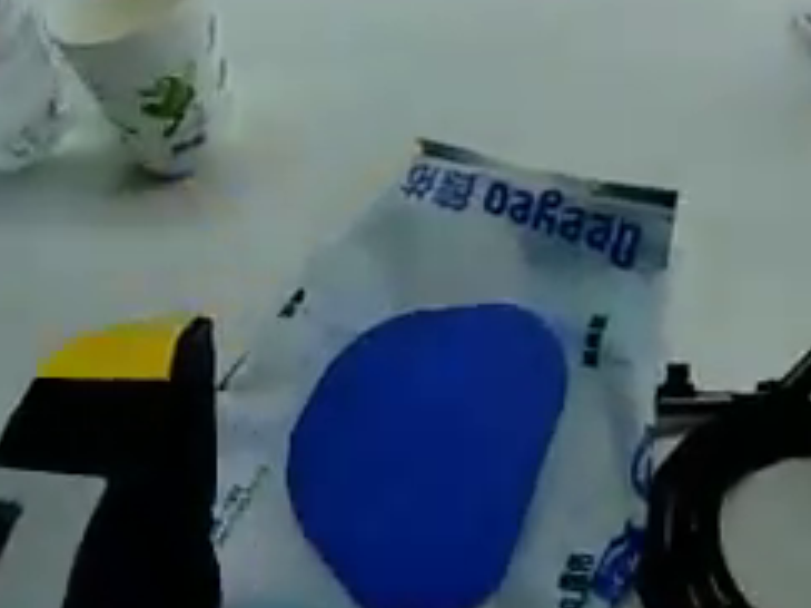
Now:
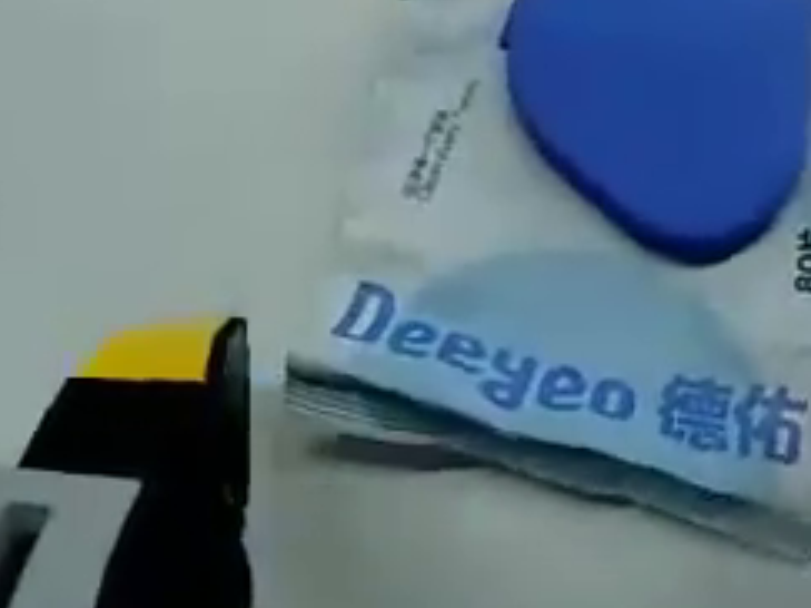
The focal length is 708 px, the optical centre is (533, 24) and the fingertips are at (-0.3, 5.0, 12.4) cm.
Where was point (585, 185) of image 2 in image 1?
[330, 564]
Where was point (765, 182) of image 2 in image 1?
[466, 586]
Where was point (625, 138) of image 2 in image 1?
[363, 538]
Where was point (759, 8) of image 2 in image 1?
[494, 447]
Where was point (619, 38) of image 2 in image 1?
[374, 459]
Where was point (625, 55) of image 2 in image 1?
[376, 473]
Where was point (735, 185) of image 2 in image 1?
[438, 586]
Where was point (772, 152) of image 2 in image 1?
[473, 566]
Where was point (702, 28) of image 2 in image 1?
[442, 460]
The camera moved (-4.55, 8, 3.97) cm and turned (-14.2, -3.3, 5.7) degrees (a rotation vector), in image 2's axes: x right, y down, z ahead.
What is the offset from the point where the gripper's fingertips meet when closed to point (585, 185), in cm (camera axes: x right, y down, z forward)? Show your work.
In image 1: (330, 564)
Lens distortion: too large to triangulate
Depth by eye ≈ 14.6 cm
Right of the camera = (x - centre x) * depth / focal length = (585 - 533) * 14.6 / 708 = 1.1 cm
Down from the camera = (y - centre y) * depth / focal length = (185 - 24) * 14.6 / 708 = 3.3 cm
Offset = (right, down, depth) - fingertips = (1.1, 3.3, 14.6) - (-0.3, 5.0, 12.4) = (1.4, -1.7, 2.2) cm
Between the fingers? no
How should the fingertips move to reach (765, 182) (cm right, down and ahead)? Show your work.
In image 1: (466, 586)
Lens distortion: too large to triangulate
Depth by eye ≈ 14.1 cm
Right of the camera ≈ 4.9 cm
Down from the camera ≈ 3.3 cm
Offset = (right, down, depth) - fingertips = (4.9, 3.3, 14.1) - (-0.3, 5.0, 12.4) = (5.2, -1.7, 1.7) cm
Between the fingers? no
